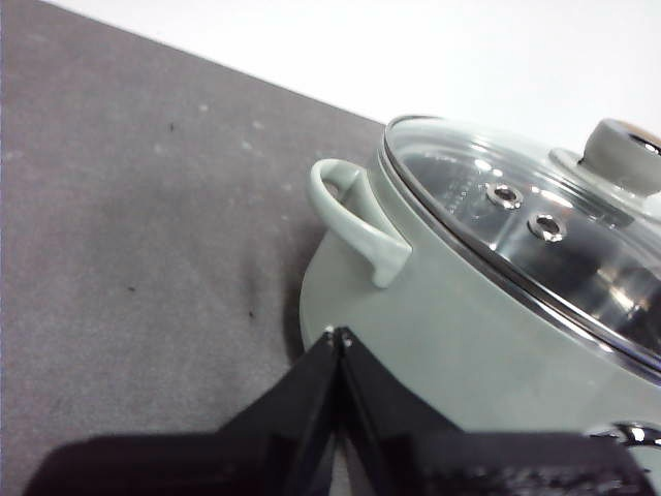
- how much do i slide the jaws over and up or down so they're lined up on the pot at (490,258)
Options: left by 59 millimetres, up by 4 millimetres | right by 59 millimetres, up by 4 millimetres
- right by 59 millimetres, up by 4 millimetres
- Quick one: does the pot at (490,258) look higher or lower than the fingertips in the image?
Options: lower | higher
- higher
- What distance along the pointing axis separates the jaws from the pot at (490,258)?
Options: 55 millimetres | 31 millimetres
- 55 millimetres
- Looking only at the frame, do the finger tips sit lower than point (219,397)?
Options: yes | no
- no
